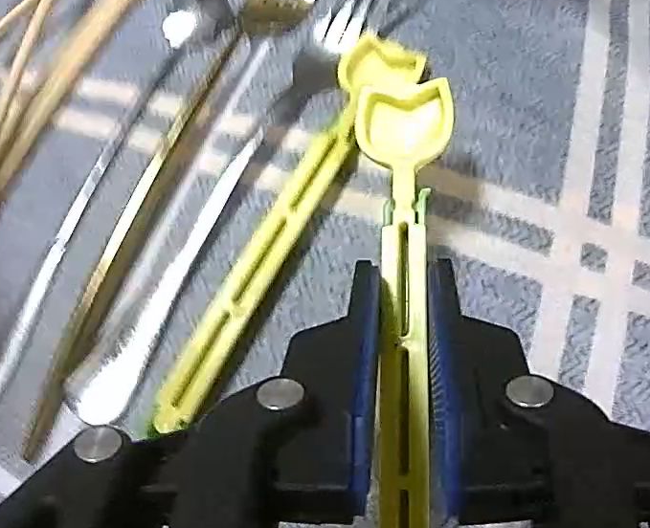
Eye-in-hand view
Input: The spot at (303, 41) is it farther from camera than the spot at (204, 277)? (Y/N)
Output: Y
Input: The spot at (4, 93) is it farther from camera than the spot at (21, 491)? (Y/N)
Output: Y
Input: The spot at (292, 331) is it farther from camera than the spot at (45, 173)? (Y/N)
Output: N
